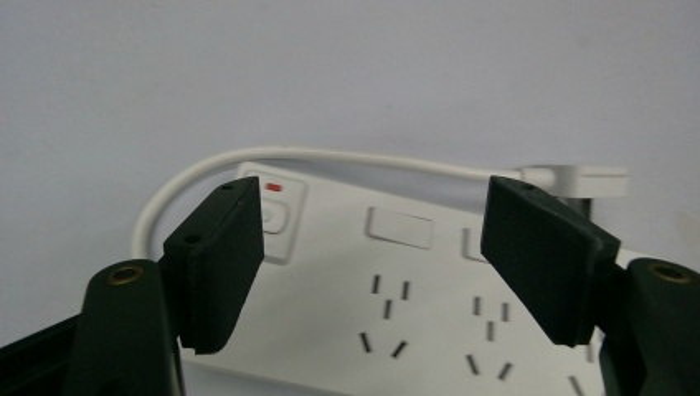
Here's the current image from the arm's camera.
- the spot at pixel x=240, y=68 depth estimate: 21.0 cm
- the spot at pixel x=261, y=111 observed depth: 20.2 cm
- the spot at pixel x=603, y=259 distance from the spot at pixel x=652, y=56: 27.7 cm
- the spot at pixel x=603, y=259 distance from viewpoint: 7.1 cm
- range to the spot at pixel x=142, y=309: 6.1 cm
- straight-line distance the spot at pixel x=261, y=111 to the spot at pixel x=142, y=309: 15.7 cm
